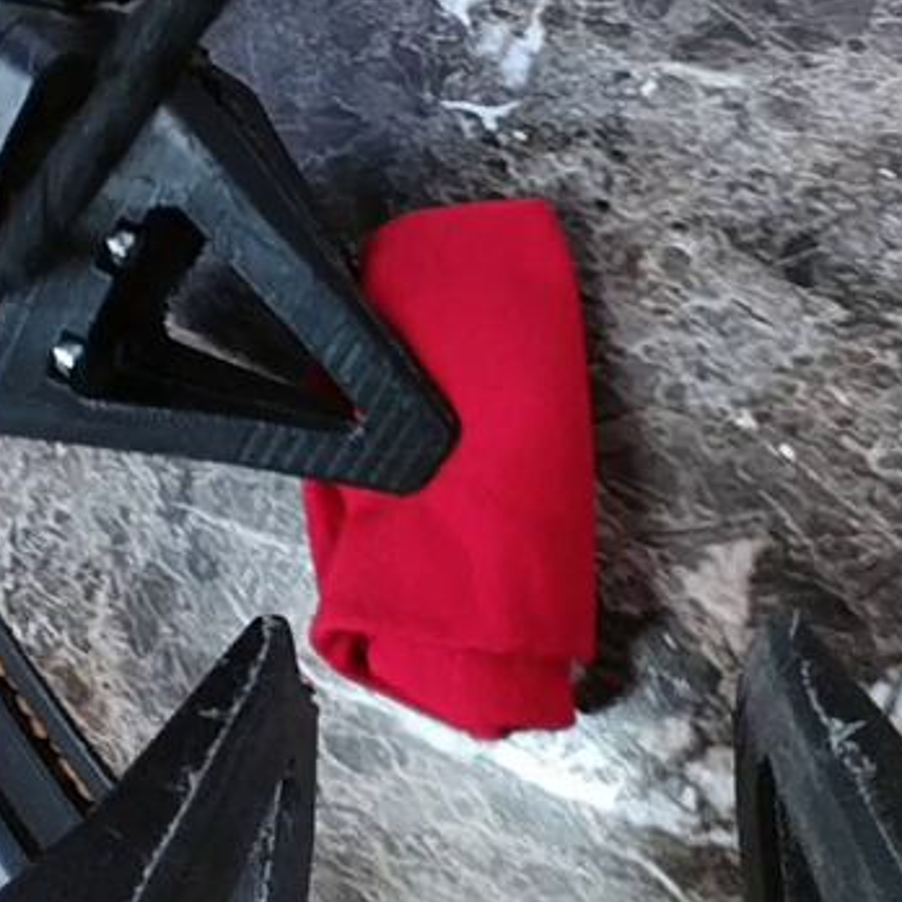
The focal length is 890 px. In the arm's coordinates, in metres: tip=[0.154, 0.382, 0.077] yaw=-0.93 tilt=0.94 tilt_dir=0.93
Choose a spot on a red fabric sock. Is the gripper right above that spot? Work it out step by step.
Red fabric sock: pixel (454, 584)
Where the gripper would land: (680, 610)
Offset right in the picture: about -0.030 m
Offset up in the picture: about 0.005 m
Picture right, in the arm's axes = (cos(yaw), sin(yaw)) = (cos(-0.93), sin(-0.93)) = (0.598, -0.802)
Picture up, in the arm's axes = (-sin(yaw), cos(yaw)) = (0.802, 0.598)
Move = offset right * picture right + offset up * picture up = -0.030 * (0.598, -0.802) + 0.005 * (0.802, 0.598) = (-0.014, 0.027) m
Target = tip + move = (0.154, 0.382) + (-0.014, 0.027) = (0.140, 0.409) m
Length of the move = sqrt((-0.014)^2 + 0.027^2) = 0.030 m
Lined up (within 0.02 m)? 0.030 >= 0.02, so no
